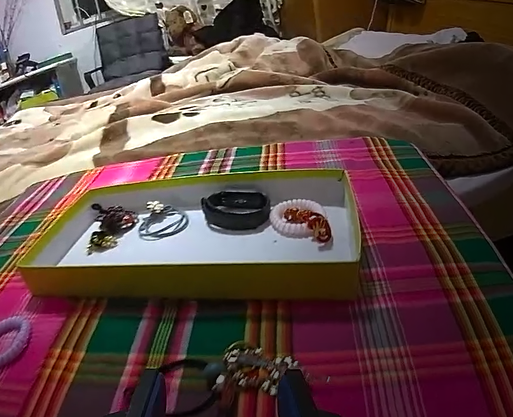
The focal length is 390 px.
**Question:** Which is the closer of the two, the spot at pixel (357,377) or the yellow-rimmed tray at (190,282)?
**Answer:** spot at pixel (357,377)

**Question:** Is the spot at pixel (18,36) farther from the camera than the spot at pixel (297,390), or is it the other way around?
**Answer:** spot at pixel (18,36)

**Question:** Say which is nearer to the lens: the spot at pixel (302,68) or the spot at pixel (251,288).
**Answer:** spot at pixel (251,288)

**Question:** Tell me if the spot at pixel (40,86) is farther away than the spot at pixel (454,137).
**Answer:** yes

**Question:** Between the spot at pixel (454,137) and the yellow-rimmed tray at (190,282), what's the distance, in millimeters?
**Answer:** 654

